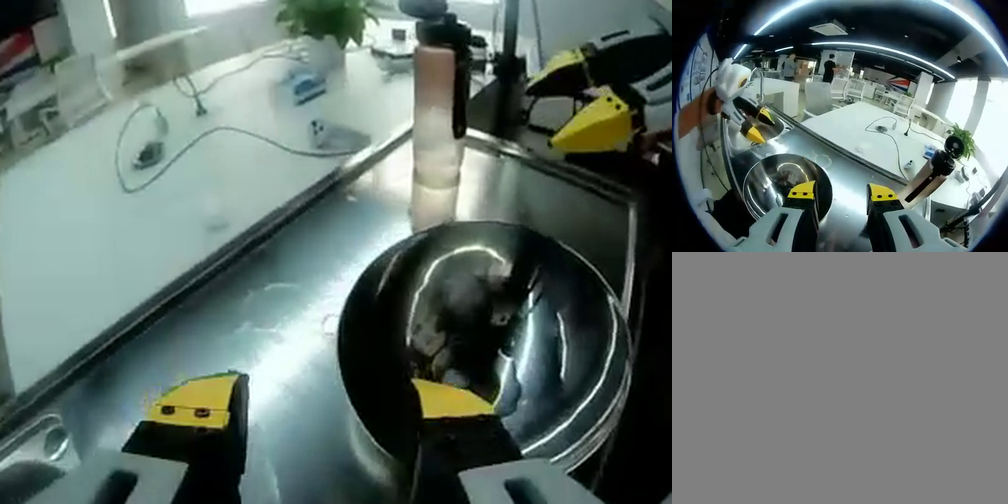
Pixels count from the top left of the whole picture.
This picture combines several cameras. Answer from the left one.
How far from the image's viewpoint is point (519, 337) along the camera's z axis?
0.775 feet

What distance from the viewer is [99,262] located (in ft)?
1.530

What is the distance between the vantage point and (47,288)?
0.426 meters

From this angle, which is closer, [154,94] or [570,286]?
[570,286]

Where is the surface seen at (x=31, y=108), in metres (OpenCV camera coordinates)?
(-2.831, -1.262, 2.133)

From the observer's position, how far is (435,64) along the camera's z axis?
1.218 ft

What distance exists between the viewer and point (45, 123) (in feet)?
6.664

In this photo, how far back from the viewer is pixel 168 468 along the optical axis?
5.4 cm

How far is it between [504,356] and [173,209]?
53.2cm

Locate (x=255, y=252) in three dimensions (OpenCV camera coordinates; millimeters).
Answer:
(-92, 0, 395)

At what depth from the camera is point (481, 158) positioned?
1.678ft

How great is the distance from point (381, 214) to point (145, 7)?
19.041ft

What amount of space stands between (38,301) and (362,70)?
1093 millimetres

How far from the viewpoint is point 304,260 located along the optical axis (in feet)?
1.245

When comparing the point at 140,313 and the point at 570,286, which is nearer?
the point at 570,286

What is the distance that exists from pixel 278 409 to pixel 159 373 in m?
0.121

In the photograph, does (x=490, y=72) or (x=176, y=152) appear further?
(x=490, y=72)
